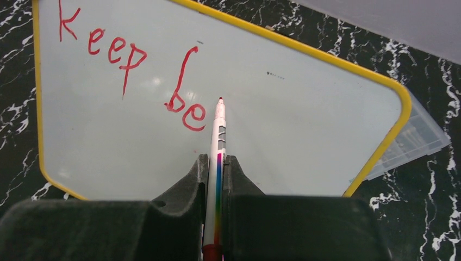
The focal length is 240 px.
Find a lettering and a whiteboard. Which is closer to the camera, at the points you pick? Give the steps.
Lettering: pixel (63, 21), depth: about 22.7 cm
Whiteboard: pixel (317, 115), depth: about 19.8 cm
Depths: 19.8 < 22.7
Closer to the camera: whiteboard
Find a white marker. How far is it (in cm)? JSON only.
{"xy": [219, 117], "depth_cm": 17.7}
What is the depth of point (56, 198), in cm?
33.5
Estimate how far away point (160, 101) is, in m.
0.231
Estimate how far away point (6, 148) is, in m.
0.358
